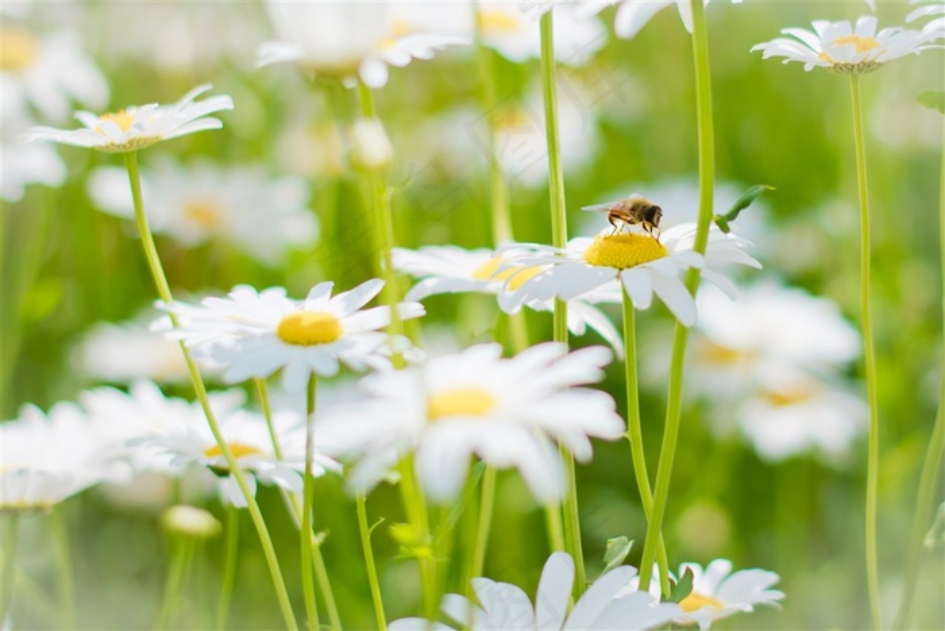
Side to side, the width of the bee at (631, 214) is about 6 mm.
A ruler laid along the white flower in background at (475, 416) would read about 42 mm.
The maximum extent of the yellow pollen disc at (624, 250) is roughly 14 mm.
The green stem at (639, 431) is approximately 2 mm in width.
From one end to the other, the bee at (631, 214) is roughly 14 mm.
